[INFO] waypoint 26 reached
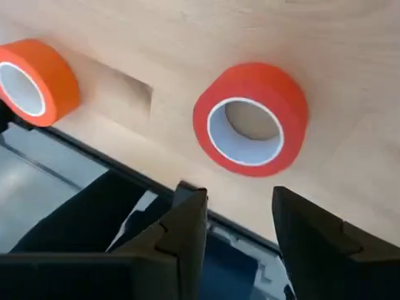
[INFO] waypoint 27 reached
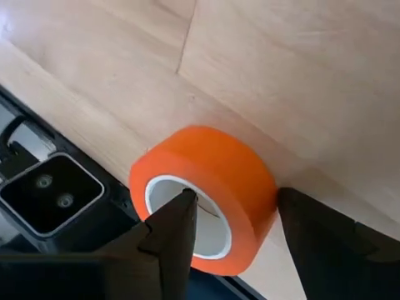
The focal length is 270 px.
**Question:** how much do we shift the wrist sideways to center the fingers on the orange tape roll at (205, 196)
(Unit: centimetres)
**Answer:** 1.3cm to the left

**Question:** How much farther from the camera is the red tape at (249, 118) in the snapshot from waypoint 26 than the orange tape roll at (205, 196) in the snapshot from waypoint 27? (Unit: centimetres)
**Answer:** 7.3cm

